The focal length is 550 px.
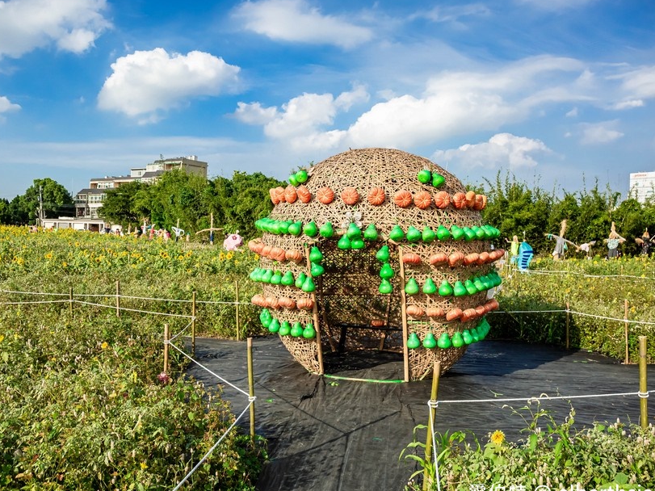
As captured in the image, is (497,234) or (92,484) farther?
(497,234)

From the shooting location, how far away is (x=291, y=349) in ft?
24.2

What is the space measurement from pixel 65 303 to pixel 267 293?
4.80 m

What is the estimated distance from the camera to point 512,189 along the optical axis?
26.3 meters

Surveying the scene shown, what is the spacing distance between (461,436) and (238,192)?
89.4 feet

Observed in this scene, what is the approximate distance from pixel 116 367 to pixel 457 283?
4.03 meters

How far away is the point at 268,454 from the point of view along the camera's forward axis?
5116 mm

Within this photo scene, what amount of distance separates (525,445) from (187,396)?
3.42 m

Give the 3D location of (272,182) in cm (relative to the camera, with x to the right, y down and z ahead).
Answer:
(-297, -343, 2945)

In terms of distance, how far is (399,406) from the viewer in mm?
6258

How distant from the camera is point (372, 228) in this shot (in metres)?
6.57

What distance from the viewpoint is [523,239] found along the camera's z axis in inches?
895

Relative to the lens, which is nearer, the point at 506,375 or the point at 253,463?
the point at 253,463

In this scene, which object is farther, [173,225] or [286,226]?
[173,225]

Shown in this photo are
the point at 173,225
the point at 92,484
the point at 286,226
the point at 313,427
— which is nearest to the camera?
the point at 92,484

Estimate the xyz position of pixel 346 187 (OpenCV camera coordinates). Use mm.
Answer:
(240, -720, 6813)

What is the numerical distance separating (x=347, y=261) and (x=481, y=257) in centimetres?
254

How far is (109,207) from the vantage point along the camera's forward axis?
53.6 metres

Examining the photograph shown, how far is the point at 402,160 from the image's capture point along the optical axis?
23.4ft

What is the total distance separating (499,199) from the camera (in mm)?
24990

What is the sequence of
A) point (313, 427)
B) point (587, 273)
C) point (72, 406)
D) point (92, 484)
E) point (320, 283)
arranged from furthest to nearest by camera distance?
point (587, 273)
point (320, 283)
point (313, 427)
point (72, 406)
point (92, 484)

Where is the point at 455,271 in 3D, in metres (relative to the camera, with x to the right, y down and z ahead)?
(1.54, 0.32, 6.67)

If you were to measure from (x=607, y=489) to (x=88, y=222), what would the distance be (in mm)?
77112
